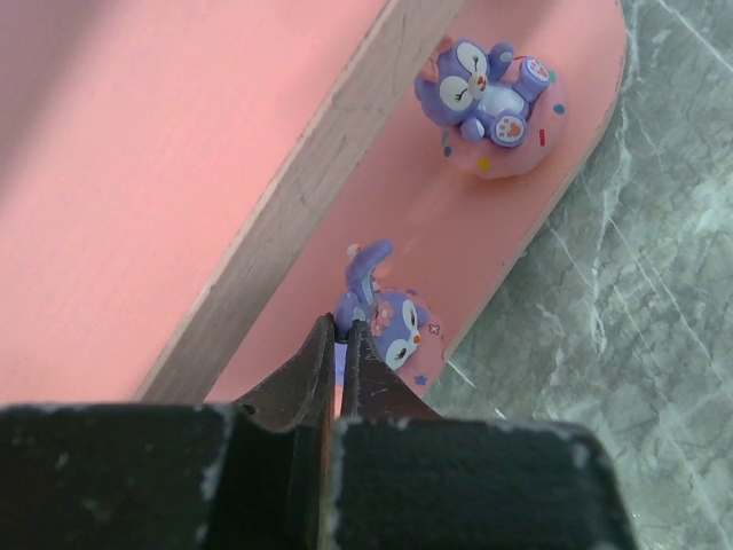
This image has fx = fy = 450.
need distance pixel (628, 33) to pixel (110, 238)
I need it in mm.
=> 274 mm
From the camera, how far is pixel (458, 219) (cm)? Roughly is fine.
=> 23 cm
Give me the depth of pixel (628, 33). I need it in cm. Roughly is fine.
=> 24 cm
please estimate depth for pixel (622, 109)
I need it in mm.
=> 231 mm
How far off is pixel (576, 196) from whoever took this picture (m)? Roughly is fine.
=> 0.23 m
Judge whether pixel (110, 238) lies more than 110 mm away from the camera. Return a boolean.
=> False
